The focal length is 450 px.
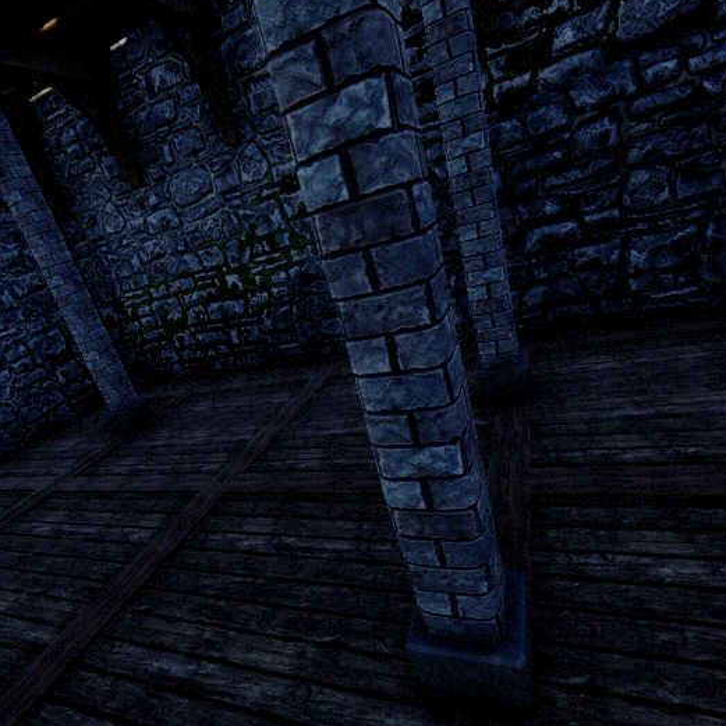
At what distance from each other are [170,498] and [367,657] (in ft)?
10.5

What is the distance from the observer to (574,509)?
324 centimetres

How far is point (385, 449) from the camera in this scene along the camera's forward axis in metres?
1.79

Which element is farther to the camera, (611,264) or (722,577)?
(611,264)

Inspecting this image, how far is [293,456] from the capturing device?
5025 mm

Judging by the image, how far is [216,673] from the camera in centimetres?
261

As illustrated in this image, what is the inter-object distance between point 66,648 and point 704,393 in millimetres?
5669

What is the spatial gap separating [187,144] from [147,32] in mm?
1680

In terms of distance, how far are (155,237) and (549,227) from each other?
7125 mm

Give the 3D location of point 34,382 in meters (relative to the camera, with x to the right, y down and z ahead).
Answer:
(-6.56, 0.40, 8.45)

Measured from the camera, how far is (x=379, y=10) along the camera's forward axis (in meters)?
1.29

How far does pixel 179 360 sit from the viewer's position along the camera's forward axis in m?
9.82

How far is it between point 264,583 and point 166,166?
303 inches

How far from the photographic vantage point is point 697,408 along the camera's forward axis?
4.04 m

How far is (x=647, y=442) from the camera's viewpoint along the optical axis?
3.77 m

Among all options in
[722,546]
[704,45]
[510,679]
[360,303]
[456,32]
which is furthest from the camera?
[704,45]

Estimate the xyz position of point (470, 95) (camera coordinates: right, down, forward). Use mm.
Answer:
(926, -2331, 4108)

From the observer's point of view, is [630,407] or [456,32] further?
[630,407]

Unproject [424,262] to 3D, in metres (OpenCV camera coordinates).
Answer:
(0.20, -0.33, 1.50)

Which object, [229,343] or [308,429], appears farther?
[229,343]

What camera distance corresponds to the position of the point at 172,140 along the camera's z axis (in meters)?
7.87

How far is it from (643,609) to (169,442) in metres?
5.89

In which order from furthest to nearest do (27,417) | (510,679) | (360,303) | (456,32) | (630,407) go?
(27,417) > (630,407) > (456,32) > (510,679) > (360,303)
